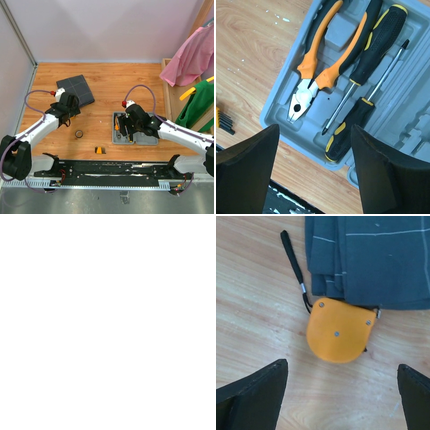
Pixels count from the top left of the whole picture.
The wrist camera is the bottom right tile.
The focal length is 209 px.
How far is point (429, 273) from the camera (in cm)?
18.9
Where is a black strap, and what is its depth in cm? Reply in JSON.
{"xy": [292, 262], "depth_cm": 20.0}
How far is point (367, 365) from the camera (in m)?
0.220
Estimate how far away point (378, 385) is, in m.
0.223
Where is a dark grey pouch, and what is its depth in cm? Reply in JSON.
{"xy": [409, 259], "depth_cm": 18.9}
